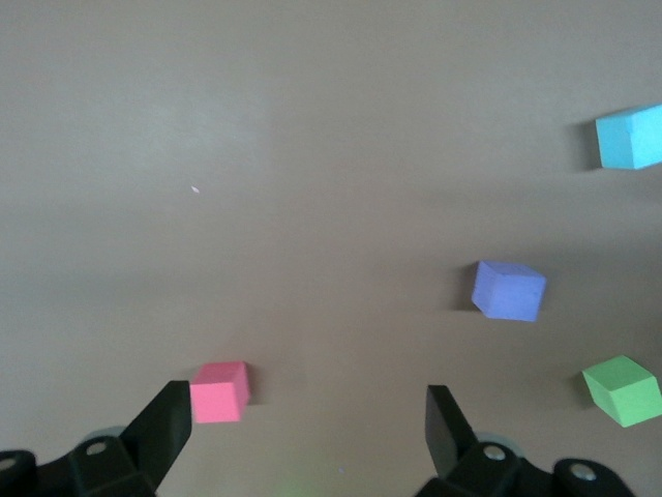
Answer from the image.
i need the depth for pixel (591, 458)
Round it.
24 in
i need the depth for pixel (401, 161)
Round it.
20 in
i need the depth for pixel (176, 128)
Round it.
20 in
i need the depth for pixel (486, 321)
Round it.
22 in
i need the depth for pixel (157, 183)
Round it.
21 in
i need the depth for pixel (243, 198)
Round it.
21 in
